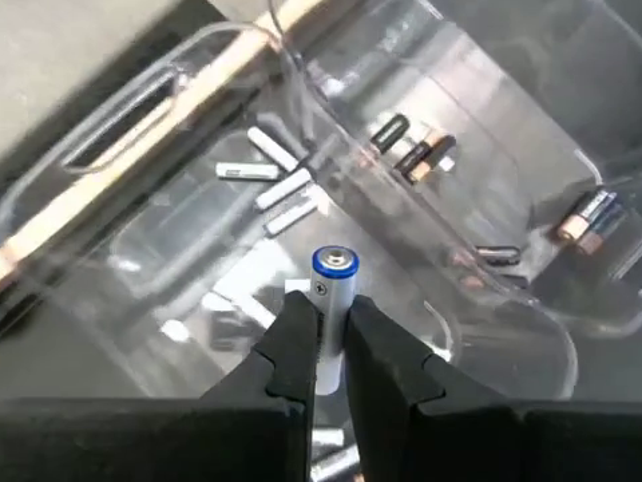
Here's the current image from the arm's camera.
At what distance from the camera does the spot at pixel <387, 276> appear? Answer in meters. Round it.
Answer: 0.31 m.
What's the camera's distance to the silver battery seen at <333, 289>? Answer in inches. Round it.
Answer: 4 in.
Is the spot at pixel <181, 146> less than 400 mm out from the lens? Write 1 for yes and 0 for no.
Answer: 1
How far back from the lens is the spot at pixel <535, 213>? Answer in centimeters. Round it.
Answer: 33 cm.
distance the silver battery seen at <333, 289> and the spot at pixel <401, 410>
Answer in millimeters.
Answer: 34 mm.
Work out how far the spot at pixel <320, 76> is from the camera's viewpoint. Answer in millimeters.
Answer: 325 mm.
